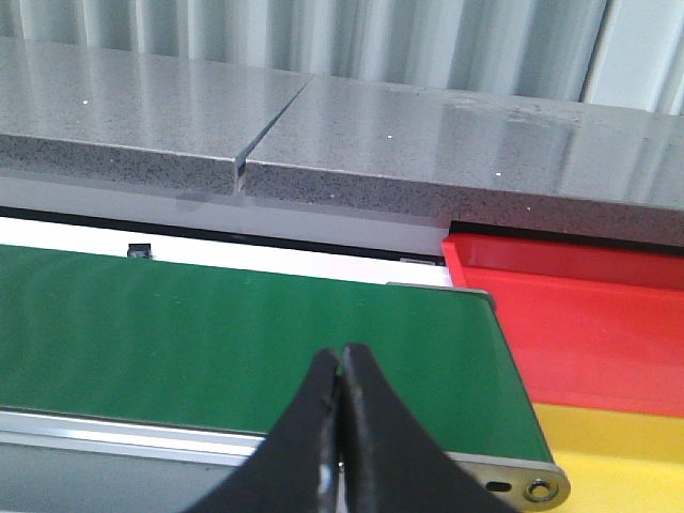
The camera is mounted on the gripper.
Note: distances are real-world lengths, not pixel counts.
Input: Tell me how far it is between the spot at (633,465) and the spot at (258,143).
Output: Straight line: 44 centimetres.
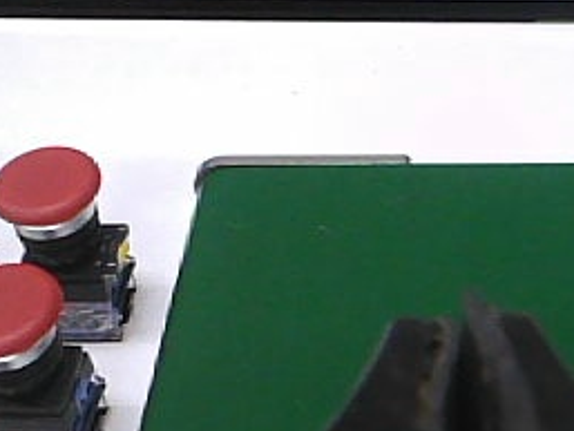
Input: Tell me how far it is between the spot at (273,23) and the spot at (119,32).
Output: Straight line: 8 centimetres.
